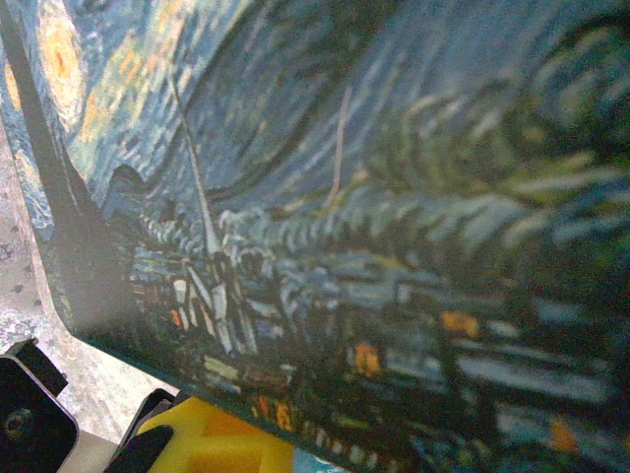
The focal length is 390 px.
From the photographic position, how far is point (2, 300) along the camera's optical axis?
1.765ft

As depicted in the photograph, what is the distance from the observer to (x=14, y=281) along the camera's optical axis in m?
0.553

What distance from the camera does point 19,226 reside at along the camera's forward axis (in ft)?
1.870

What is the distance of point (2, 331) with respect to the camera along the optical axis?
52.9cm

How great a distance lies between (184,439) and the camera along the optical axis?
61mm

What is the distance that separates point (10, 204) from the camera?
568 millimetres

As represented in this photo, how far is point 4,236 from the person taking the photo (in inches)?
21.89

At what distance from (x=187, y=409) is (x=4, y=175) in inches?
24.41

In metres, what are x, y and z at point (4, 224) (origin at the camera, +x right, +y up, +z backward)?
(-0.460, 0.017, -0.559)

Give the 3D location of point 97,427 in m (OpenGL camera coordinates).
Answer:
(-0.255, -0.222, -0.443)

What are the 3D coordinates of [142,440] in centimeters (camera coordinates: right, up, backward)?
(-2.8, -3.3, -6.1)

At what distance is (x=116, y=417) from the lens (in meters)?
0.382

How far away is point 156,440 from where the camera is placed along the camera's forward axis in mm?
60
